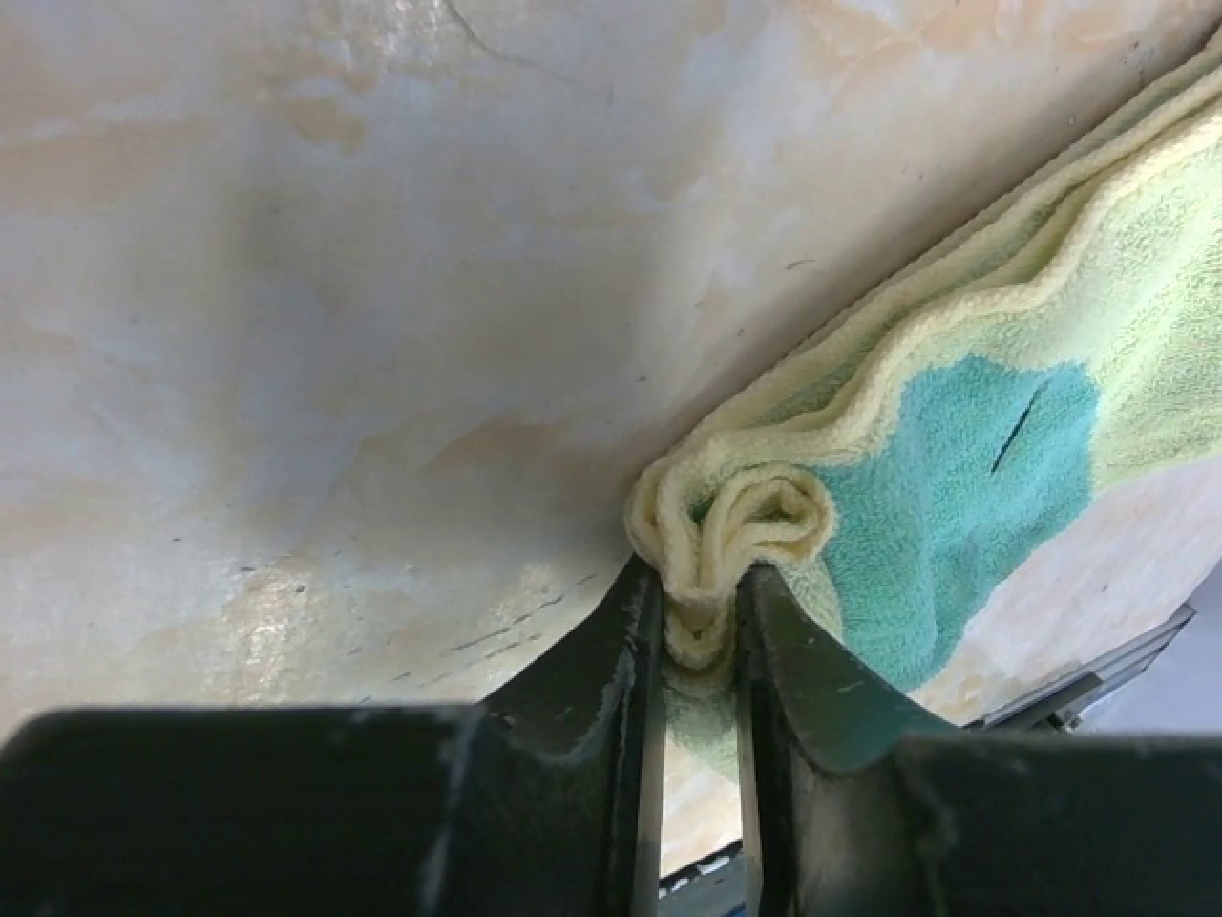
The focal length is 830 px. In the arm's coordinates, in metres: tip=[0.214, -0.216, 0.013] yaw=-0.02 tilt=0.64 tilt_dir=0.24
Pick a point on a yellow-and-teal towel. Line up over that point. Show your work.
Yellow-and-teal towel: pixel (1083, 344)
Where the gripper would land: (676, 539)
Error right in the image ~ 0.087 m
Error up in the image ~ 0.021 m
Image right, in the arm's axes = (cos(yaw), sin(yaw)) = (cos(-0.02), sin(-0.02)) = (1.000, -0.020)
Image up, in the arm's axes = (-sin(yaw), cos(yaw)) = (0.020, 1.000)
Move = error right * image right + error up * image up = 0.087 * (1.000, -0.020) + 0.021 * (0.020, 1.000) = (0.087, 0.019) m
New position = tip + move = (0.214, -0.216) + (0.087, 0.019) = (0.301, -0.197) m
Distance to move = sqrt(0.087**2 + 0.019**2) = 0.089 m
Already lined up (within 0.02 m)? 0.089 >= 0.02, so no
